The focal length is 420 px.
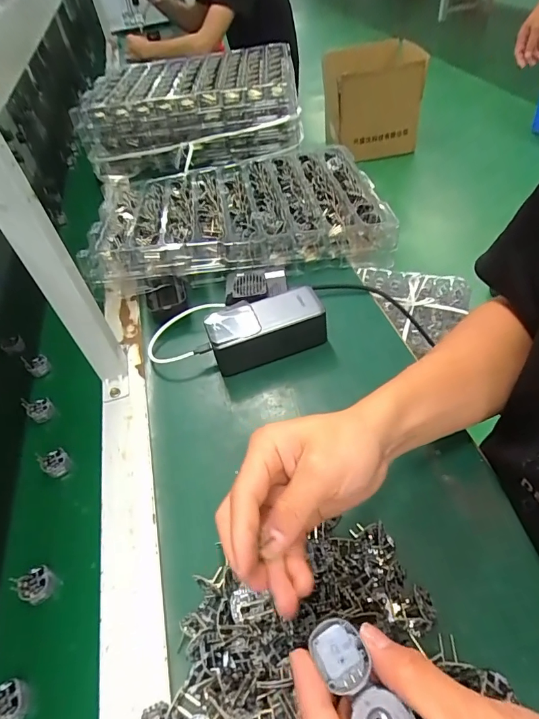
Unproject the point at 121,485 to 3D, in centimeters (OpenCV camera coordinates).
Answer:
(-14.0, 11.9, 39.9)

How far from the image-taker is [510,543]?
1.088ft

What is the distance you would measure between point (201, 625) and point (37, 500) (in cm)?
21.5

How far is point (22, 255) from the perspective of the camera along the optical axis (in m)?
0.363

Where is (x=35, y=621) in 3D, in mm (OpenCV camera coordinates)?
(-188, 211, 340)

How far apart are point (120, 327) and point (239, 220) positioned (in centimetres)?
21.4

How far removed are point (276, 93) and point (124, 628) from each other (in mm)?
783

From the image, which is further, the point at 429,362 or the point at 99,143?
the point at 99,143

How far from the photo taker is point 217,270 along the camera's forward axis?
544 millimetres

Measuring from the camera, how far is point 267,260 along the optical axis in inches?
21.75

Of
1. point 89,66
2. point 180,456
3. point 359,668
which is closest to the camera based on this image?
point 359,668

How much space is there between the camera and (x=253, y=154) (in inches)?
31.39

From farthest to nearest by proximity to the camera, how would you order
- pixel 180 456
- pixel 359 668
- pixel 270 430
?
pixel 180 456 > pixel 270 430 > pixel 359 668

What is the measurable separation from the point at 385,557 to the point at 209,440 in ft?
0.624

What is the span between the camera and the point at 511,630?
0.961 feet

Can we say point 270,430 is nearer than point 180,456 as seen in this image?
Yes

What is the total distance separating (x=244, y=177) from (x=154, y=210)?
0.161 metres

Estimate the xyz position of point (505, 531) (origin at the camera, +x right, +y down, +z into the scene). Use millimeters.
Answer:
(188, 138, 337)

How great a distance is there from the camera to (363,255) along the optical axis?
0.560 m

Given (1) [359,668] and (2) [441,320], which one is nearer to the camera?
(1) [359,668]

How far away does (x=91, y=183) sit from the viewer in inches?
38.89

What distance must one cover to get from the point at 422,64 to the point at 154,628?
2.389 meters

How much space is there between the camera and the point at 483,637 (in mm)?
292
